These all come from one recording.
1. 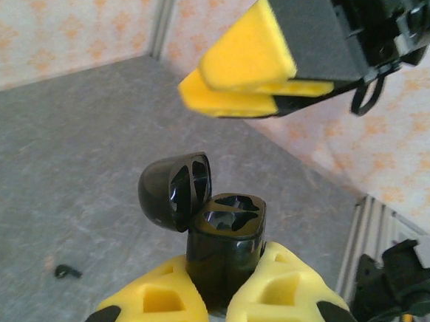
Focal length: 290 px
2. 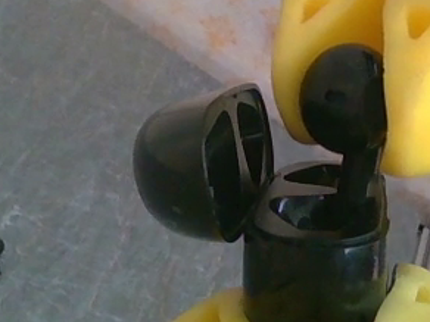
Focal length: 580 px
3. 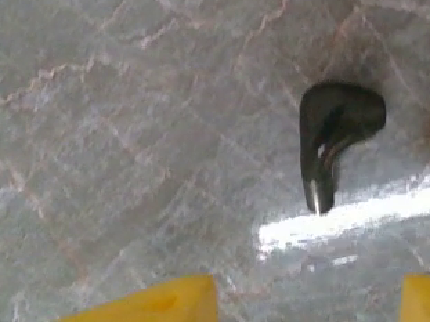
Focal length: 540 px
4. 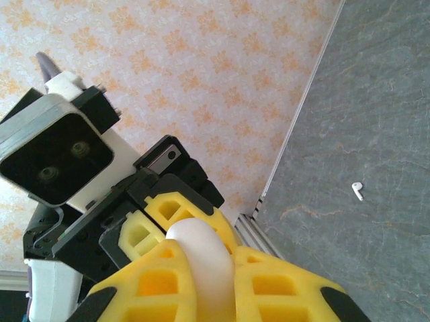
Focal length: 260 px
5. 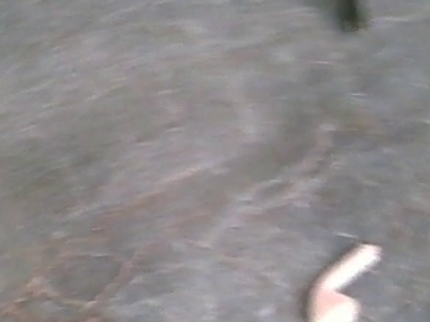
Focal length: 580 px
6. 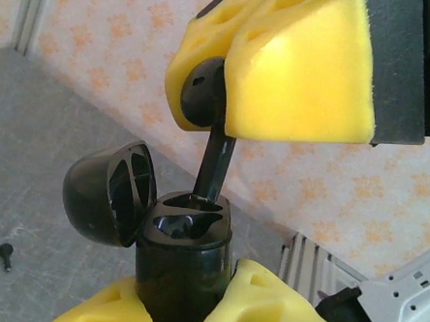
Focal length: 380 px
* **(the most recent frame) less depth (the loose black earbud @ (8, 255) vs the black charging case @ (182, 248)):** The black charging case.
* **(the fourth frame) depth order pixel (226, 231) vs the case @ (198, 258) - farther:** Pixel (226, 231).
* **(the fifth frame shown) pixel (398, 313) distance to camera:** 198 mm.
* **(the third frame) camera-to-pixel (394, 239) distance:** 118 mm.
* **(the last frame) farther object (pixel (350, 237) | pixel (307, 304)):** Pixel (350, 237).
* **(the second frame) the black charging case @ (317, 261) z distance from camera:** 73 mm.
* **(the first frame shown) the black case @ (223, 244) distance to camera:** 72 mm.
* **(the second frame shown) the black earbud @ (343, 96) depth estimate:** 77 mm.
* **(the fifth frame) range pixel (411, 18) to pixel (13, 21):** 127 mm.
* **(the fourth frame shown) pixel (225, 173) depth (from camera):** 768 mm.
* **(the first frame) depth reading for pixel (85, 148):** 527 mm.
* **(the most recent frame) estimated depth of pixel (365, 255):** 775 mm.
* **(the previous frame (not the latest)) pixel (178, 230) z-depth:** 178 mm.
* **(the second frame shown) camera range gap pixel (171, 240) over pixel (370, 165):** 468 mm.
